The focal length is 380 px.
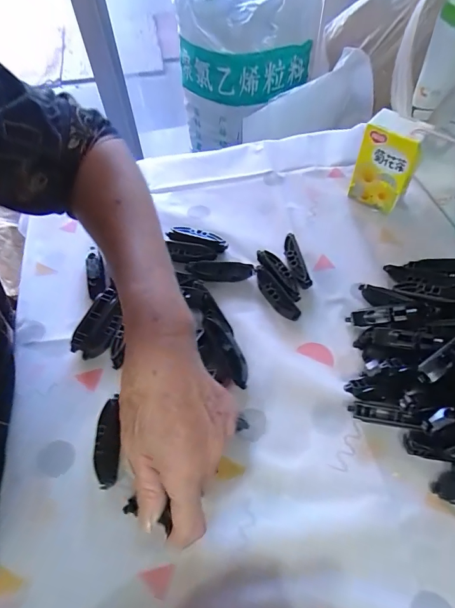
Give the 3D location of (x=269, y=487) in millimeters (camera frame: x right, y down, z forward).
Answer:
(37, 159, 329)

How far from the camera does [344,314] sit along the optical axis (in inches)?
16.66

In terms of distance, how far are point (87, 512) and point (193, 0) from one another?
106.9 centimetres

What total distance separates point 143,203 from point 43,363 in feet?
0.664

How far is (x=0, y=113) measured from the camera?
258 mm

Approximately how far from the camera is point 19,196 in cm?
30.6

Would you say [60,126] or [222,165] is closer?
[60,126]

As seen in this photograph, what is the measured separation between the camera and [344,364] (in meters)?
0.390

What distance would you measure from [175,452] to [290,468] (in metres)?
0.142

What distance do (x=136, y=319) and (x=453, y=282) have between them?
32.6 cm

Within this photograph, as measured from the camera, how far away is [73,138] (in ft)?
1.010

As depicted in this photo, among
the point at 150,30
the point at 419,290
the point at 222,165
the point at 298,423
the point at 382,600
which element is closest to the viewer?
the point at 382,600

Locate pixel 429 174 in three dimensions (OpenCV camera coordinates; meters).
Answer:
(0.266, -0.171, 0.505)

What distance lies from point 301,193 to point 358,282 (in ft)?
0.536

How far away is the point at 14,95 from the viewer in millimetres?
267

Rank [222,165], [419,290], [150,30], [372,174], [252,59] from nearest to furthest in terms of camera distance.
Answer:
[419,290] → [372,174] → [222,165] → [252,59] → [150,30]

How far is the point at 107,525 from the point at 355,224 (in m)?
0.439

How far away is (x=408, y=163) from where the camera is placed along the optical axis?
43.9 cm

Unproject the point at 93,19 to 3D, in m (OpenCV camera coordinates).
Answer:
(-0.333, -0.704, 0.953)

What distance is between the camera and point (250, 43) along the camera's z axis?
2.833 feet

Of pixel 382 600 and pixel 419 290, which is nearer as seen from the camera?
pixel 382 600

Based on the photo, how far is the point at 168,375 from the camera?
25.2 cm

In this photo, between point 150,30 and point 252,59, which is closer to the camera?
point 252,59
